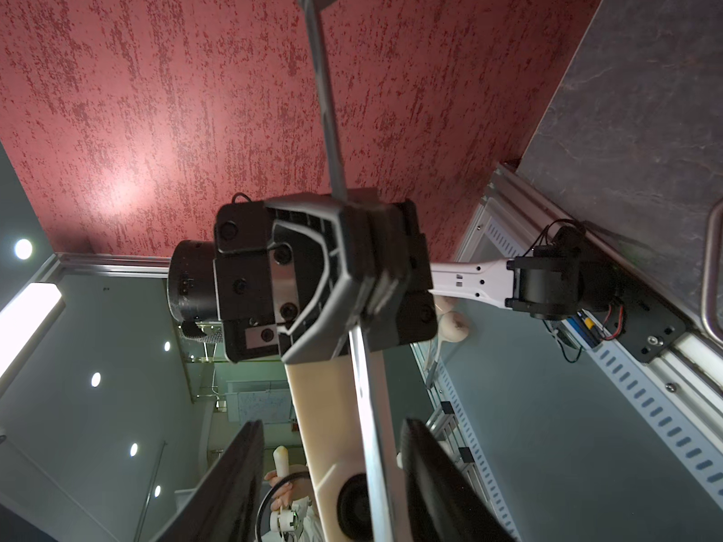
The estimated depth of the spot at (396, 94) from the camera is 21.5 inches.
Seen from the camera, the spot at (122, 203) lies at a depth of 21.7 inches.
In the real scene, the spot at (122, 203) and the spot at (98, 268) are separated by 6.6 inches, point to point.
